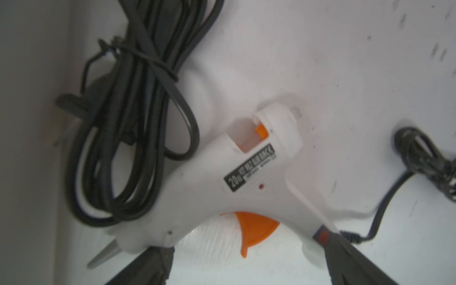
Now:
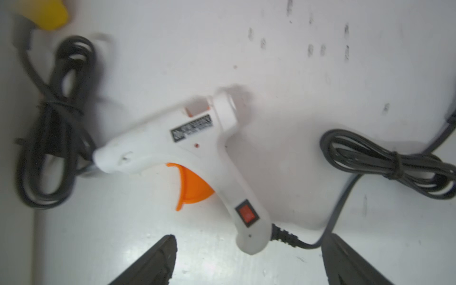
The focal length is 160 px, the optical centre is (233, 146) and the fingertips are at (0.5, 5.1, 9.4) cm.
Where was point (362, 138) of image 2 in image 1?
[430, 142]
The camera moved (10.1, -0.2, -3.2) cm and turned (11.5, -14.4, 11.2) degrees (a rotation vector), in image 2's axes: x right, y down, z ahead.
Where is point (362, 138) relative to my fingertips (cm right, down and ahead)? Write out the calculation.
Match in image 1: (430, 142)
Lens distortion: small
Corrected for the turn = (430, 142) rotated by (-11.5, 14.4, -11.2) degrees = (571, 118)
Disparity in x = 571 - 362 = 209 px
Pixels from centre = 571 - 233 = 338 px
Depth = (focal length * move right - pixels from centre * move ahead) / disparity = (160 * 10.1 - 338 * (-3.2)) / 209 = (1616 - (-1081.6)) / 209 = 2697.6 / 209 = 12.9 cm
Right of the camera = (x - centre x) * depth / focal length = (362 - 233) * 12.9 / 160 = 10.4 cm
Down from the camera = (y - centre y) * depth / focal length = (138 - 146) * 12.9 / 160 = -0.6 cm
From the fingertips = (right, down, depth) - fingertips = (10.4, -0.6, 12.9) - (0.5, 5.1, 9.4) = (9.9, -5.7, 3.5) cm
Between the fingers? no
